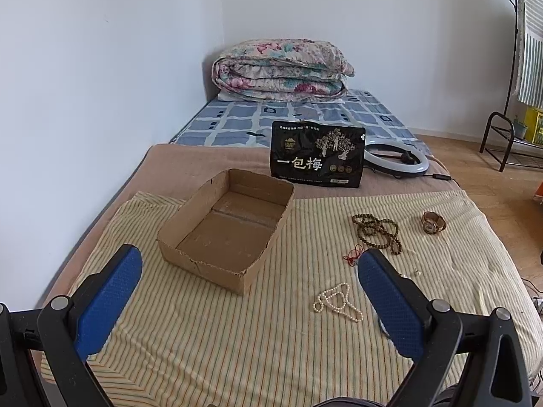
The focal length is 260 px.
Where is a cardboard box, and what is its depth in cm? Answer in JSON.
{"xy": [219, 236], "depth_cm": 49.6}
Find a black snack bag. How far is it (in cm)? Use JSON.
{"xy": [315, 154], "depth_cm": 63.5}
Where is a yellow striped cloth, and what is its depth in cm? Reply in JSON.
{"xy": [188, 345], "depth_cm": 30.8}
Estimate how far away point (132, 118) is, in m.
0.707
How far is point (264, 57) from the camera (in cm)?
122.7
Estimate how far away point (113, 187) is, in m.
0.634
